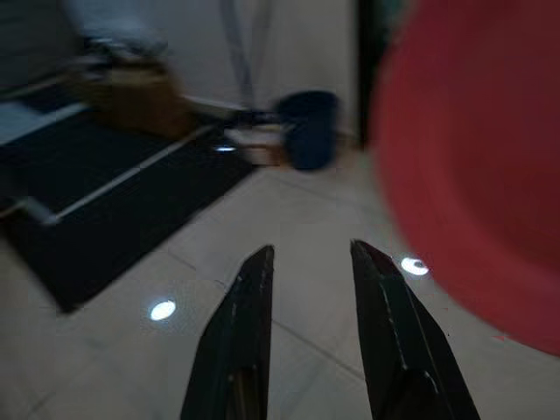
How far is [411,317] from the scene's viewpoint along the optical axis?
74 millimetres

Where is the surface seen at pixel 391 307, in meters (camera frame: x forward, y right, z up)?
(0.076, 0.023, -0.021)

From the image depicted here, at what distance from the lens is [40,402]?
2.997 ft

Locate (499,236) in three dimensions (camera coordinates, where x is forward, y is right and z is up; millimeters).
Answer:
(187, 112, -15)

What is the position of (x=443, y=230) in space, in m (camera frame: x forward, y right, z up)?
(0.198, 0.088, -0.012)

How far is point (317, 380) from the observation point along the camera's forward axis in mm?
899

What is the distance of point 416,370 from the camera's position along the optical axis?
6.6cm

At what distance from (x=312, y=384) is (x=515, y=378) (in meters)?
0.476

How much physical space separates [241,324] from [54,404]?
1111 millimetres

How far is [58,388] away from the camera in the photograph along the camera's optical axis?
922mm

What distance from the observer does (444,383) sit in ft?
0.207

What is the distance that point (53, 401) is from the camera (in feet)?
2.985

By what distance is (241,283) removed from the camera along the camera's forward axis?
0.290 feet

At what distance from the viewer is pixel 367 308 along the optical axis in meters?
0.088
